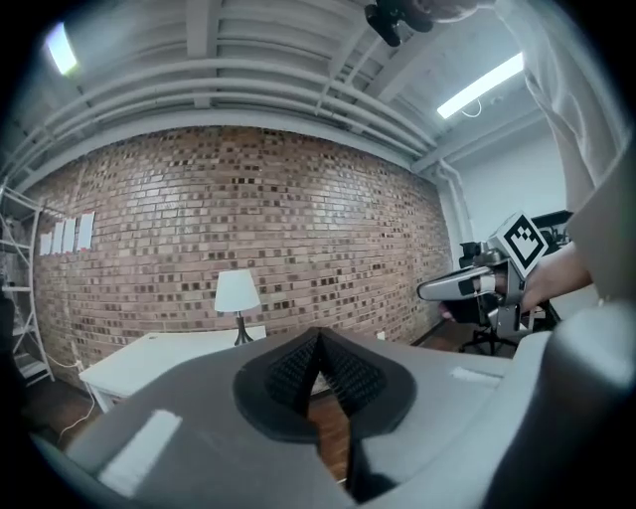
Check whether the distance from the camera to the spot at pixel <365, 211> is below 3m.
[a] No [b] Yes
[b]
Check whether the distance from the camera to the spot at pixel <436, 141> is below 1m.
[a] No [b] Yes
[a]
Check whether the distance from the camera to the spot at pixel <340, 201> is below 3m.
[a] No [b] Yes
[b]
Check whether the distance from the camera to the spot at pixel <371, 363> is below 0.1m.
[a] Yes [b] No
[a]
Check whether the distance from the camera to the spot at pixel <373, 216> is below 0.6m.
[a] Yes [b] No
[b]
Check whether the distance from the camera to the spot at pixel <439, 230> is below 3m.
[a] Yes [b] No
[a]
